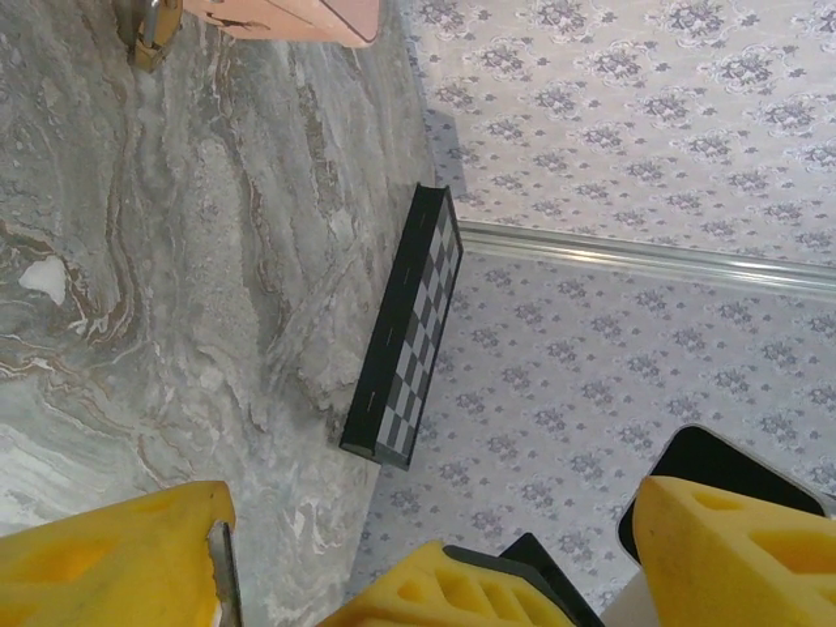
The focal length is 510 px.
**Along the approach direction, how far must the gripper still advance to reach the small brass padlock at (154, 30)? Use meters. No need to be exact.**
0.18

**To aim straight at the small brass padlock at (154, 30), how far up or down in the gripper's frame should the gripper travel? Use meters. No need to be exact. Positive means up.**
0.09

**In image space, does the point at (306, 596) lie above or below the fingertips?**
below

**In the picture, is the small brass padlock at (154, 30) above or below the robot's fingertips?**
above

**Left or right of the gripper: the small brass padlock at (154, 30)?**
left

